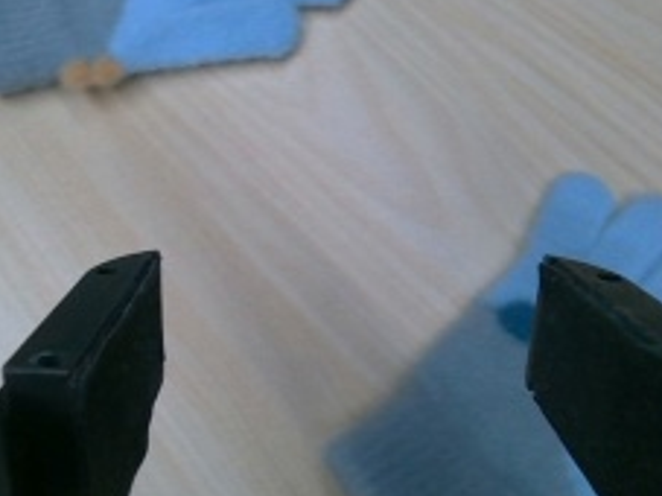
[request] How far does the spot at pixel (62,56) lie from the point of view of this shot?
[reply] Its depth is about 19.8 centimeters.
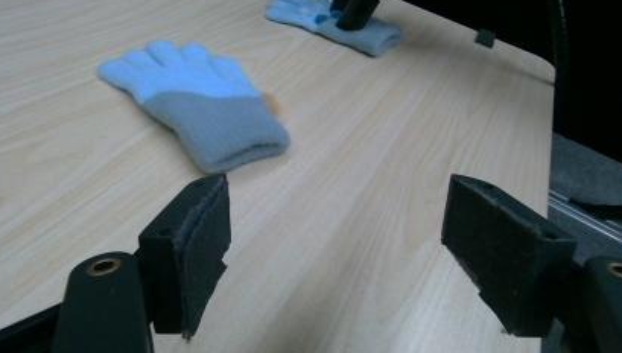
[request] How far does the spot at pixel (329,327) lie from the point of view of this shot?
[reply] Its depth is about 13.7 centimeters.
